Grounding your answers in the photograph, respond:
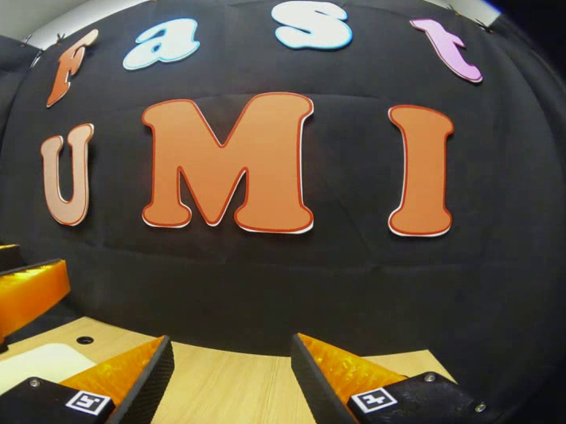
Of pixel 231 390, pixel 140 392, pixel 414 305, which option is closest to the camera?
pixel 140 392

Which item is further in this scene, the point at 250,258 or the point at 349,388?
the point at 250,258

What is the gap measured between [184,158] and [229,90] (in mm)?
191

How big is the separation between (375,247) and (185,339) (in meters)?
0.515

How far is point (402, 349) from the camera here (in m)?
0.517

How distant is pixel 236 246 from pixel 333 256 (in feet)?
0.614

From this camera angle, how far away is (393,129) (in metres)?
0.463

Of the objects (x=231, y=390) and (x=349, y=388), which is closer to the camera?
(x=349, y=388)

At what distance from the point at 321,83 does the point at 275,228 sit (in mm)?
350

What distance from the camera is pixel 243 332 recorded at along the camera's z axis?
1.723 feet

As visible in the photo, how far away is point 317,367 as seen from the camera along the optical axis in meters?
0.101

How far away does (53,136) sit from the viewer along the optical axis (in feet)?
1.611

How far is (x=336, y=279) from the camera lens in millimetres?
486

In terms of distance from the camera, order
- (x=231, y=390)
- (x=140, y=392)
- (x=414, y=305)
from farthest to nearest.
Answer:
1. (x=414, y=305)
2. (x=231, y=390)
3. (x=140, y=392)

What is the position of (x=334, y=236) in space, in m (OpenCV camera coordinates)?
(0.098, 0.051, 0.474)

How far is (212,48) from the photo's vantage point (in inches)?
18.64

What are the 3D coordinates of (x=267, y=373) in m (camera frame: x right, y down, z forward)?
(-0.014, 0.411, 0.473)

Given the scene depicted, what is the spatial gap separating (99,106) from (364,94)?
63.9 cm

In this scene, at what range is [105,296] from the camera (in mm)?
526

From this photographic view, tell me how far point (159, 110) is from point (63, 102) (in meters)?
0.410

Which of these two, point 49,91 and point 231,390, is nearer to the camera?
point 231,390

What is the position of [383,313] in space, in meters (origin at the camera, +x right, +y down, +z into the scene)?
(0.234, 0.242, 0.498)

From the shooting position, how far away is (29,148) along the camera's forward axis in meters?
0.492
